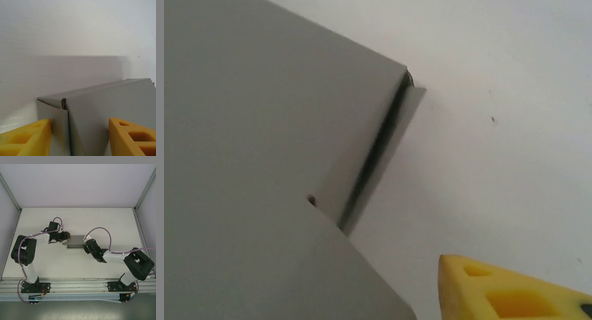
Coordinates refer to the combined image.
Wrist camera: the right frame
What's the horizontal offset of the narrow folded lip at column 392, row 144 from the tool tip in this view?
0.4 inches right
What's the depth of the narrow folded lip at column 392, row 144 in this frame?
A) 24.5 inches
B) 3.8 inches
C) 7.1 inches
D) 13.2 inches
C) 7.1 inches
